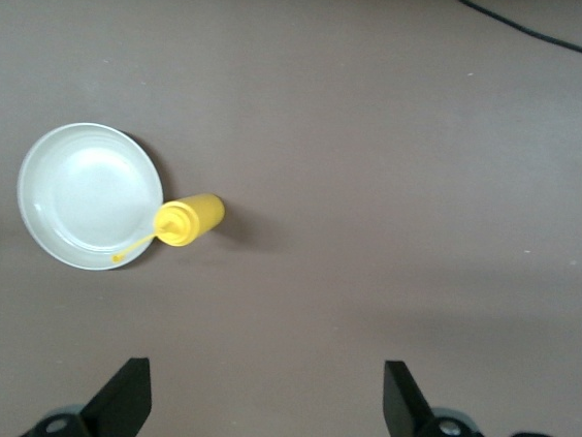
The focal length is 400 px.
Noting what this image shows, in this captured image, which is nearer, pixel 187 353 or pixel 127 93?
pixel 127 93

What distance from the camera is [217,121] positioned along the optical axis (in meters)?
0.542

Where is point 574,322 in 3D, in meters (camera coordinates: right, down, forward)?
(0.398, 0.147, 0.548)

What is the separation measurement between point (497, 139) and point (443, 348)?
29.8cm

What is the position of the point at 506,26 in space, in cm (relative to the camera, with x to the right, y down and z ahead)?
(27.6, -24.6, 50.7)

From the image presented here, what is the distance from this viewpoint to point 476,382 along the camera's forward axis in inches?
22.30

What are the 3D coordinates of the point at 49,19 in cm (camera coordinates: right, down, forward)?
(-32.5, -26.7, 53.9)

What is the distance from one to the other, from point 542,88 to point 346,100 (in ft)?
0.837

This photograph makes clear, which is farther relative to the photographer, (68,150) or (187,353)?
(187,353)

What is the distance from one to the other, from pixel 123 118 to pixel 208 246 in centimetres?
21.1

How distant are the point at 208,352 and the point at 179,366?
51mm

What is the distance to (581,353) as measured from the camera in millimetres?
553

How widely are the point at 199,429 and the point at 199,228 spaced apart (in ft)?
1.156

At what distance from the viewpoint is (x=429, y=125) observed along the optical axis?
52.7 centimetres

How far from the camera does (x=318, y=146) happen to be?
0.538 m

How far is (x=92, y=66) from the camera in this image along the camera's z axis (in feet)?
1.782

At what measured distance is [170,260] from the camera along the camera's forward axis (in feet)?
1.873

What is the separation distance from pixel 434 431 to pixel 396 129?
0.473 meters

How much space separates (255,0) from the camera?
52.0 centimetres

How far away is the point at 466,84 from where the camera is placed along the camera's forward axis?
0.518m
